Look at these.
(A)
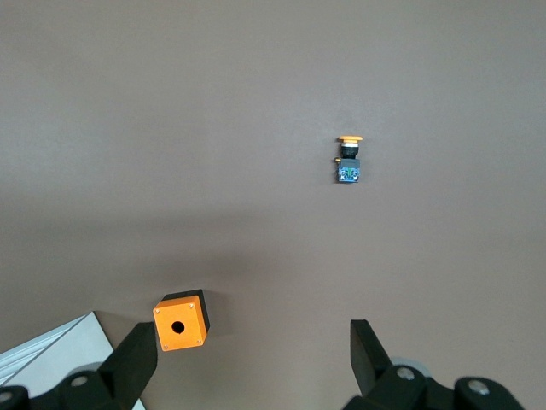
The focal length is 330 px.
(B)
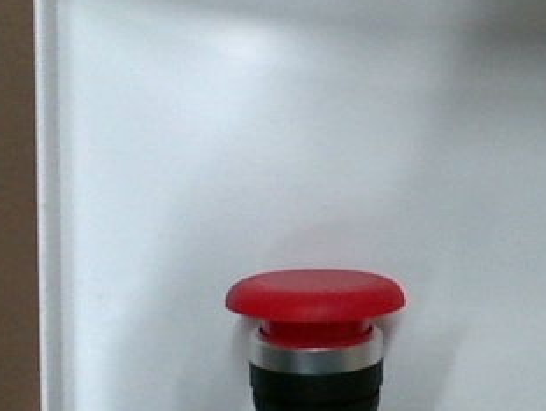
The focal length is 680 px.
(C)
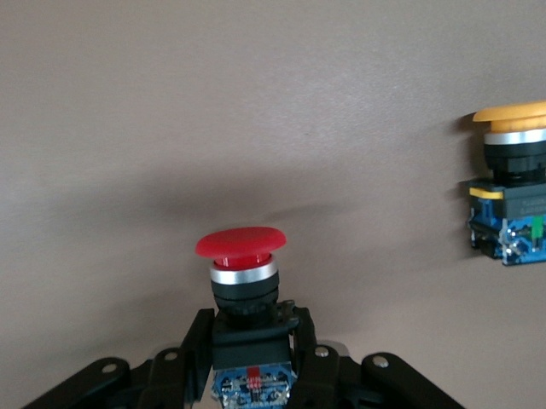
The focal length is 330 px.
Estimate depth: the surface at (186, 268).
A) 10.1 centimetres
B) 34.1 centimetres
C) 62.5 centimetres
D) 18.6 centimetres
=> D
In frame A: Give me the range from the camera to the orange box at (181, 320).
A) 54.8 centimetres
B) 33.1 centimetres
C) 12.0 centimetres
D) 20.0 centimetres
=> A
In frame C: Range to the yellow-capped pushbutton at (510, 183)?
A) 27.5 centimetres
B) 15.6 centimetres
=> B
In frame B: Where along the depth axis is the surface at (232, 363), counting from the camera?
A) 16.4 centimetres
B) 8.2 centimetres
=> A
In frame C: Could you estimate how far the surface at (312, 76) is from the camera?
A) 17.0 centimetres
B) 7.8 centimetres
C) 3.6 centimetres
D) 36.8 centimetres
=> A
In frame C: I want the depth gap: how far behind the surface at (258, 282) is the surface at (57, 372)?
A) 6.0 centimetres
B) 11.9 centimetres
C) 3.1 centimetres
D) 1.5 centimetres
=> A
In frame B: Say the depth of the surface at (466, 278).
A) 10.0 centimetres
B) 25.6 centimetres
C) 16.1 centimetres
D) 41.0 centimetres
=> C
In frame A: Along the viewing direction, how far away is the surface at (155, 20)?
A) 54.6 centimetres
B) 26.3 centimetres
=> A
